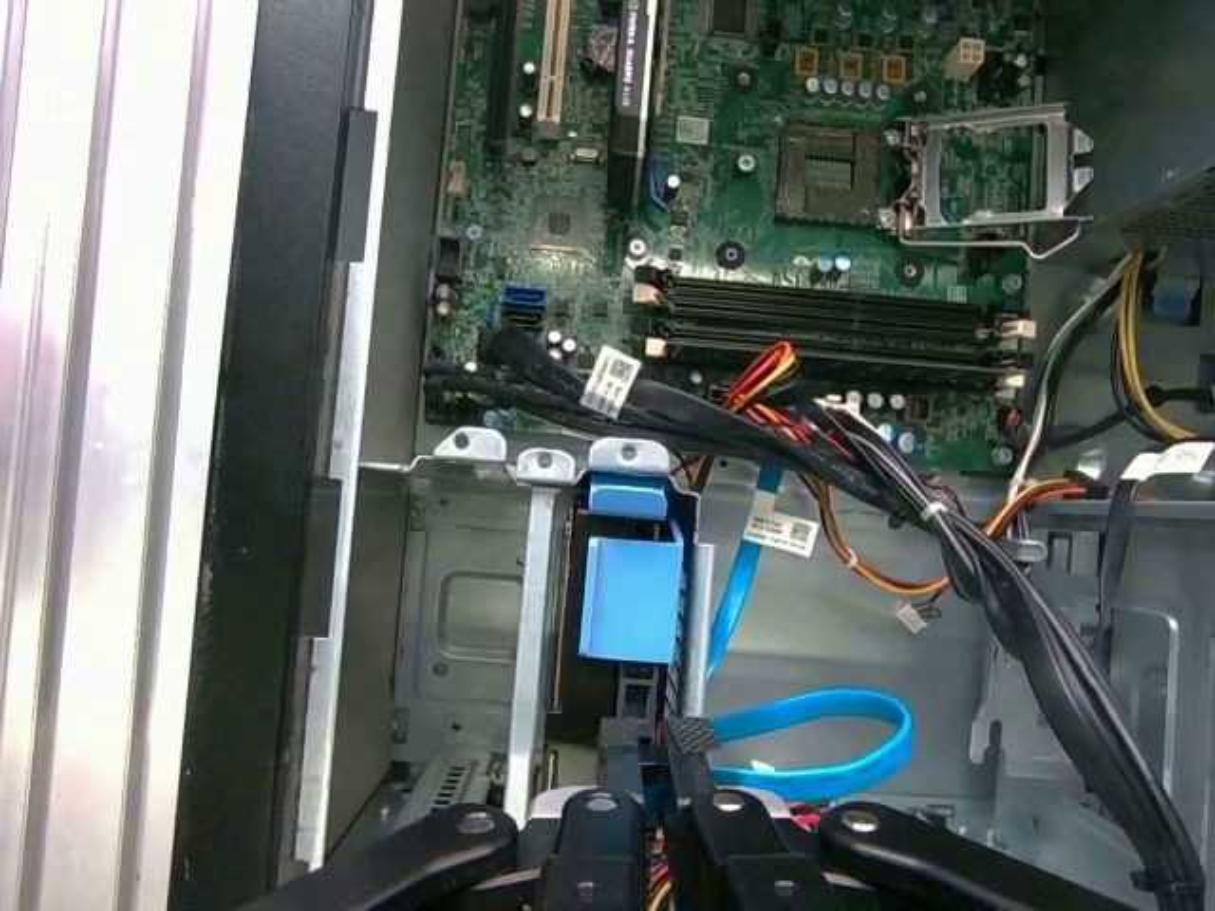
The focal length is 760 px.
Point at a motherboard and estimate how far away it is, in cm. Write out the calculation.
Location: (680, 179)
Opposite edges: (438, 206), (1017, 237)
Apparent size = √((1017 - 438)² + (237 - 206)²) = 580 px
Real size ≈ 23.5 cm
Distance from the camera = focal length · real size / apparent size = 760 · 23.5 / 580 = 30.8 cm
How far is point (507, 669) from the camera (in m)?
0.315
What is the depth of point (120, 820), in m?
0.312
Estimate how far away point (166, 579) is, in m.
0.318
